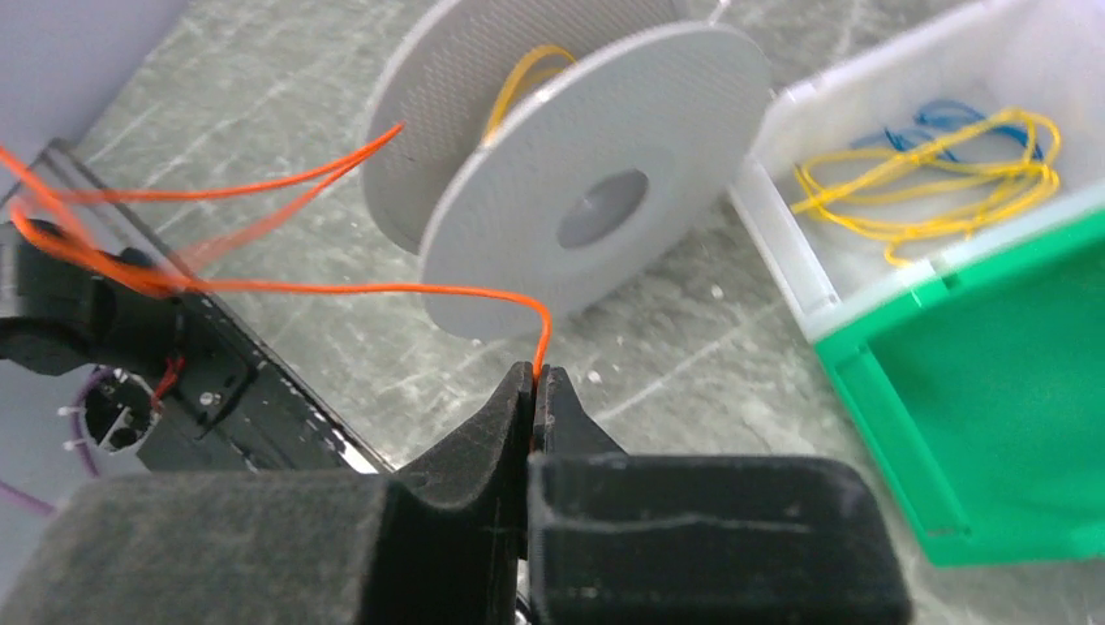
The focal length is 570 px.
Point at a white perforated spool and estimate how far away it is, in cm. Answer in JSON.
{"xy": [650, 110], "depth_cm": 23.0}
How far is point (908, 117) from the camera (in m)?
0.348
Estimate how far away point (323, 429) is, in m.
0.411
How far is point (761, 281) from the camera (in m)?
0.354
